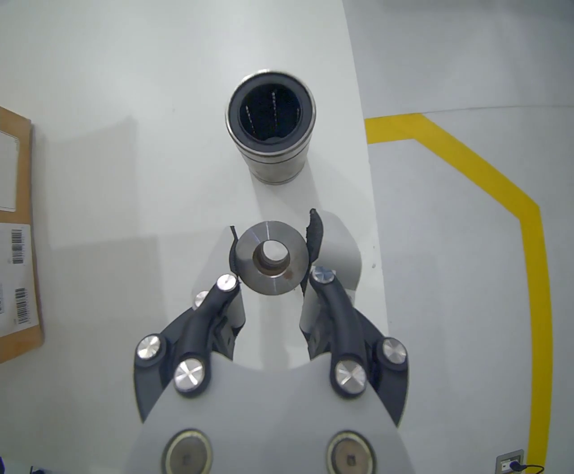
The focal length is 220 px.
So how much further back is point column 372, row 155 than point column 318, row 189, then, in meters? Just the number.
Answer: 0.596
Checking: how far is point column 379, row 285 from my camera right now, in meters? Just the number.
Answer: 0.175
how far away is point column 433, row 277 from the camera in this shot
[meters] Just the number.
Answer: 0.737
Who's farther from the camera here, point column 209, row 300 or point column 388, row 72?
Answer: point column 388, row 72
